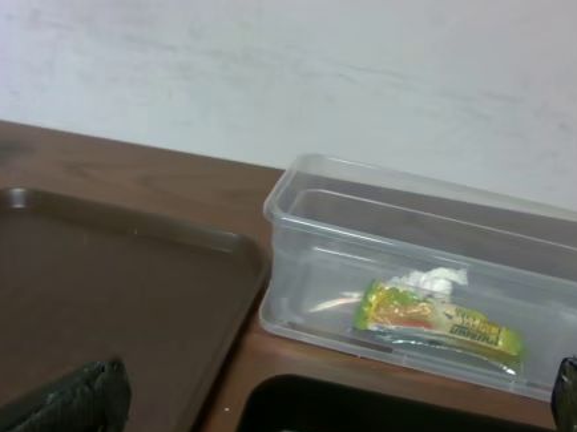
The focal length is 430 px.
Q: The gripper must shift which way to line up with the brown tray at 65,281, left or right? Tell me briefly.
A: Going by the photo, left.
Q: In the wrist camera's image, what's the vertical gap between the black tray at 319,427 and the gripper's pointing direction? Tell me briefly.
A: Offset is 0.144 m down.
Q: how much left or right till im lined up with the black tray at 319,427
Tell me briefly.
A: 0.010 m left.
